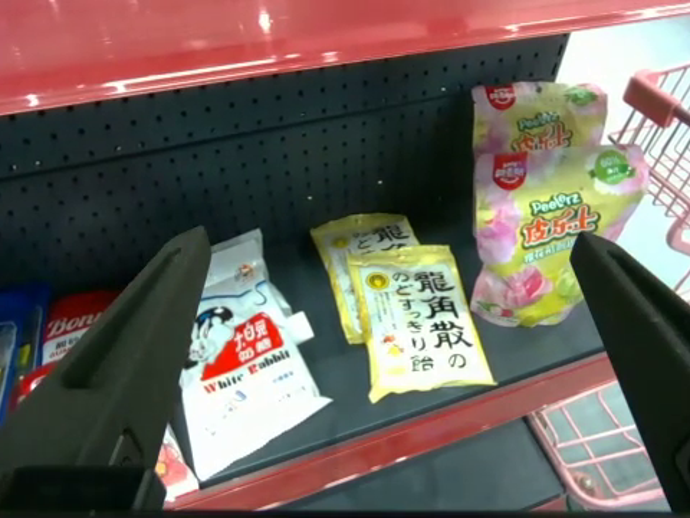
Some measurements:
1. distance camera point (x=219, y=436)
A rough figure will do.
It's 44 centimetres away.
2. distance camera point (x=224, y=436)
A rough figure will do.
It's 44 centimetres away.
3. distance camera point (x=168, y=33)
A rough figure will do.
It's 14 centimetres away.
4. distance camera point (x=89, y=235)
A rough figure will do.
It's 54 centimetres away.
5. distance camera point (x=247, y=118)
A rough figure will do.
It's 51 centimetres away.
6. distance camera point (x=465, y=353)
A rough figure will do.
It's 50 centimetres away.
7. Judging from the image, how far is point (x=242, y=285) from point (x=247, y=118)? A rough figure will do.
approx 18 centimetres
